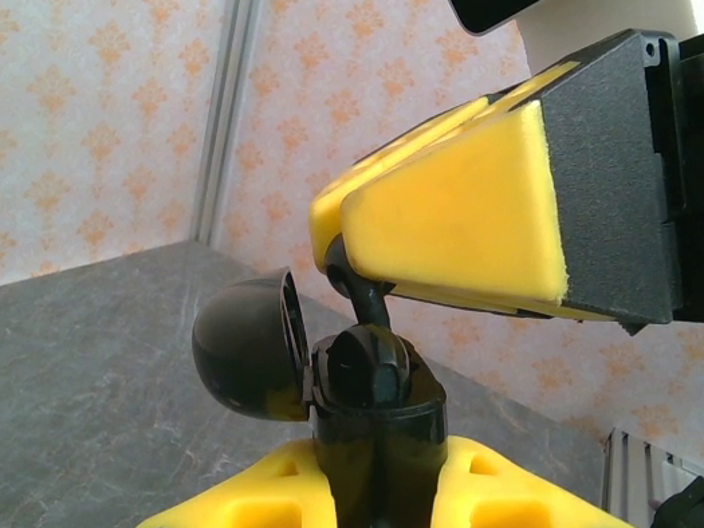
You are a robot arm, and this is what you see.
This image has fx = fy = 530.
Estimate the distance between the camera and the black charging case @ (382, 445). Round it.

7 cm.

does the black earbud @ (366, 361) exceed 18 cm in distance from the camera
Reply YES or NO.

NO.

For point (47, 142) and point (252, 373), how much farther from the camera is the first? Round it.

58 cm.

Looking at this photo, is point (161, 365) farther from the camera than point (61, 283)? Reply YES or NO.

NO.

